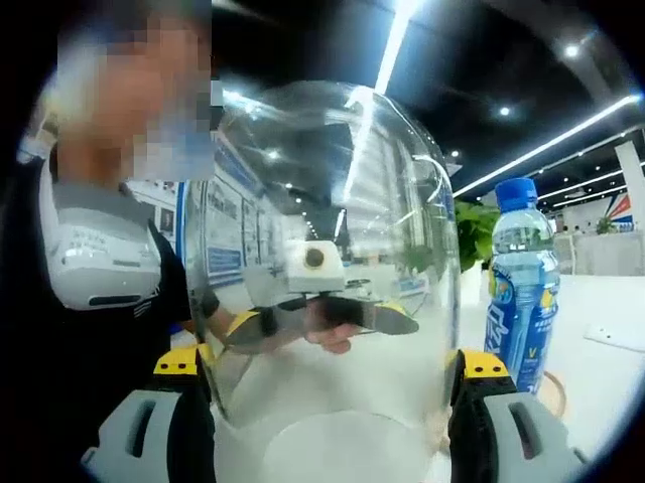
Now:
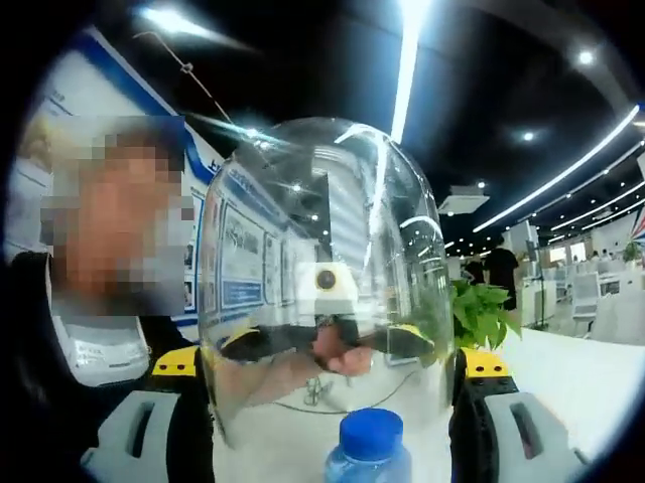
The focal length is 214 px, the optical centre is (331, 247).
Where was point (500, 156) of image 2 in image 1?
[476, 129]
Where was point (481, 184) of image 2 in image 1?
[454, 153]
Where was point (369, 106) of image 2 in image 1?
[354, 72]
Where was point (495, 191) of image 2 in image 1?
[467, 161]
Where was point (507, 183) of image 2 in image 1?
[480, 154]
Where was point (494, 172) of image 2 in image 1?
[468, 143]
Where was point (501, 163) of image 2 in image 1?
[477, 135]
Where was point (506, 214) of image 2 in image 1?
[477, 185]
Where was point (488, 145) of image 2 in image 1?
[465, 117]
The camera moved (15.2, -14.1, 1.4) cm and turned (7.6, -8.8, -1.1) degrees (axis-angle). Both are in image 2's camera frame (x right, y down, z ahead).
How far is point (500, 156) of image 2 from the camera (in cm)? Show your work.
Same point in image 1: (476, 129)
Lens distortion: too large to triangulate
Depth by eye ≈ 215.3 cm
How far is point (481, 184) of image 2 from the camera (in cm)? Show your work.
Same point in image 1: (454, 153)
Lens distortion: too large to triangulate
Depth by eye ≈ 289.2 cm
